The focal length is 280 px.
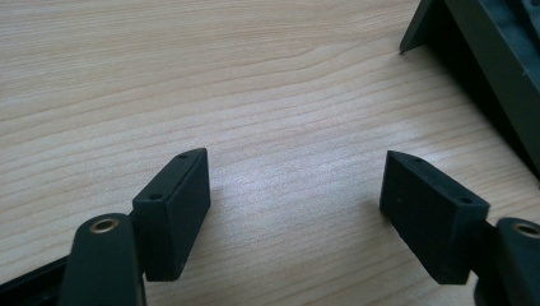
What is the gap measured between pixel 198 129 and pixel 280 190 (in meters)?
0.047

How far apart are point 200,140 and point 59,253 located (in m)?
0.066

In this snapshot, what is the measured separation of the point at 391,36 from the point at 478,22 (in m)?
0.053

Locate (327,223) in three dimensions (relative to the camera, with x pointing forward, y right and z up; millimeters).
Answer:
(106, 22, -27)

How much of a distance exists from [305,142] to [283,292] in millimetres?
61

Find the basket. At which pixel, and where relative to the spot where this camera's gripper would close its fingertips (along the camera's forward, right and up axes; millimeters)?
(484,63), offset (-2, 77, 44)

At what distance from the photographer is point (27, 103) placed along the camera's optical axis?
12.9 centimetres

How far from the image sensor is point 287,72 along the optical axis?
0.142 meters

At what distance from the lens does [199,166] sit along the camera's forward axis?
0.085 m

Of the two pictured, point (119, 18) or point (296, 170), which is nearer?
point (296, 170)

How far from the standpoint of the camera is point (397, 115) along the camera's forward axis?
0.131 m

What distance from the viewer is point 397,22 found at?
0.163 metres

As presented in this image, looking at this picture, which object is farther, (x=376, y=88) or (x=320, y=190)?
(x=376, y=88)

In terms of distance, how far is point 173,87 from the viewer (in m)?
0.136

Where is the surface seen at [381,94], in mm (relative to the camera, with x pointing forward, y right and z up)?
(136, 55, 29)

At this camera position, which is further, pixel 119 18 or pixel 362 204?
pixel 119 18

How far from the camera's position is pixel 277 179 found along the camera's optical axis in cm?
11.5

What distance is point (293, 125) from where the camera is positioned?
12.7 centimetres
